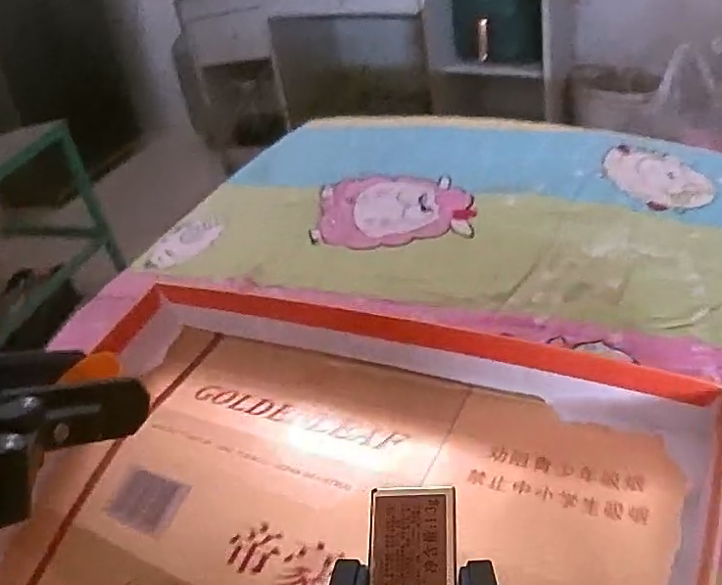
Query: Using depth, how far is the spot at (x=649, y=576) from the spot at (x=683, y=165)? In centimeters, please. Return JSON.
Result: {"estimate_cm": 35.8}
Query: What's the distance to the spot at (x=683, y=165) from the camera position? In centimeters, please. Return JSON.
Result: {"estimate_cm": 42.8}
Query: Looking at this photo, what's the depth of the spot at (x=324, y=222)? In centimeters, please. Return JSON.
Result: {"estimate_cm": 42.6}
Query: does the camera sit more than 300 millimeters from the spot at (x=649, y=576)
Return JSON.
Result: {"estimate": false}
